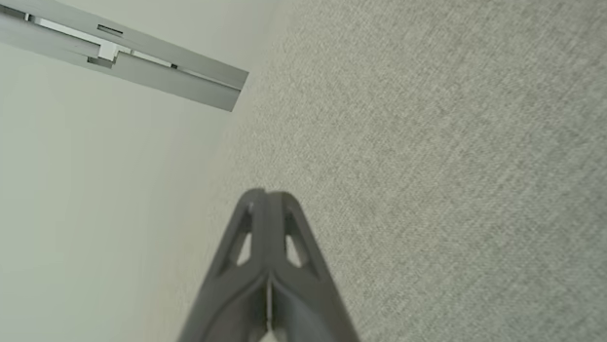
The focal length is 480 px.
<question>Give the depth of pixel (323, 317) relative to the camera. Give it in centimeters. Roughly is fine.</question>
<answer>The depth is 7 cm.</answer>
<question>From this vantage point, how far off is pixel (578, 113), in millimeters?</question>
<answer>Roughly 143 mm from the viewpoint.</answer>
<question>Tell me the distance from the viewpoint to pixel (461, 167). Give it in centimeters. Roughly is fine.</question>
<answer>About 17 cm.</answer>
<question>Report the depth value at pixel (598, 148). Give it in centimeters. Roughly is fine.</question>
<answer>The camera is 14 cm from pixel (598, 148).</answer>
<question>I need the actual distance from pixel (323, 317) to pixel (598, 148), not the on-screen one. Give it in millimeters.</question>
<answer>Approximately 104 mm.</answer>
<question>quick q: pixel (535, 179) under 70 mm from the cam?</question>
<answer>no</answer>
